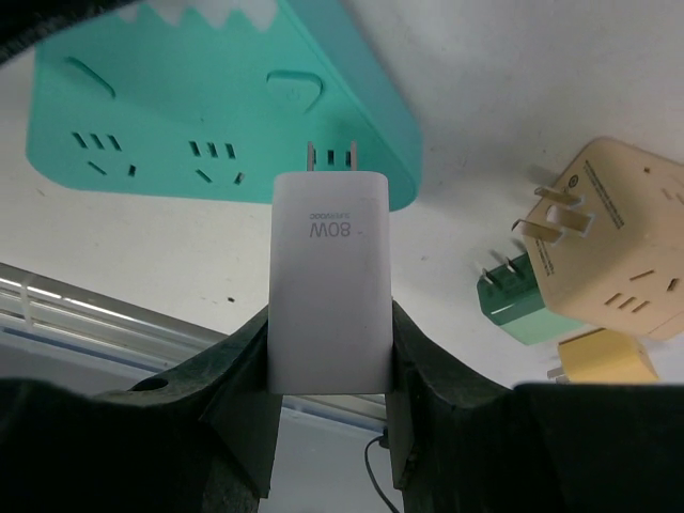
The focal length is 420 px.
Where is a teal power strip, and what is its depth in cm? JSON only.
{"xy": [193, 109], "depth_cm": 13.1}
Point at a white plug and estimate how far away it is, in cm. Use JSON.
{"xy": [331, 289], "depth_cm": 10.2}
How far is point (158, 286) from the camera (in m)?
0.264
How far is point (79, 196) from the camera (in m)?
0.213
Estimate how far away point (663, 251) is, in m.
0.138
